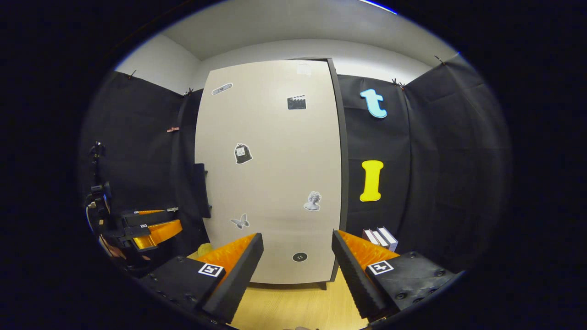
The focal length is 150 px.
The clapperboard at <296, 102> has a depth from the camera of 324 millimetres.
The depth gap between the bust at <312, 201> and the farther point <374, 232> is 192 millimetres.
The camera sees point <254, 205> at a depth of 333 millimetres.
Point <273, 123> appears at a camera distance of 326 millimetres.
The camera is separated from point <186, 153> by 931 millimetres.
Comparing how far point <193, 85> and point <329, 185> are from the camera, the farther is point <193, 85>.
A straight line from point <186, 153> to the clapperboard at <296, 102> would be 1055 millimetres long.
